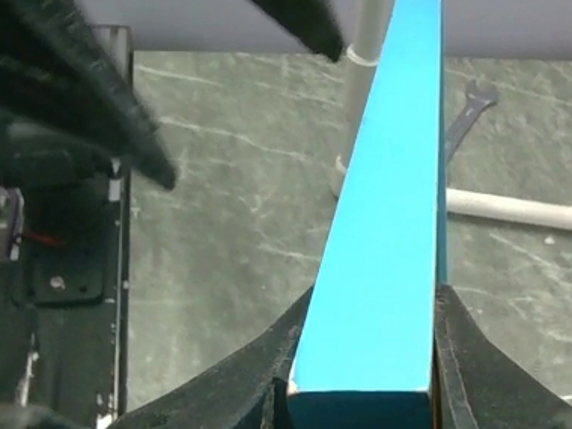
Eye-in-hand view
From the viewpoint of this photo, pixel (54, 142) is 0.54 metres away.
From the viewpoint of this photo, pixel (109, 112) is 0.20 metres away.
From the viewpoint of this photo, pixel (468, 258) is 0.66 metres away.
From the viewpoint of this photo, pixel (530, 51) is 0.93 metres away.
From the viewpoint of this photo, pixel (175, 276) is 0.62 metres away.
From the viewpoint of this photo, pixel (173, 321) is 0.59 metres away.
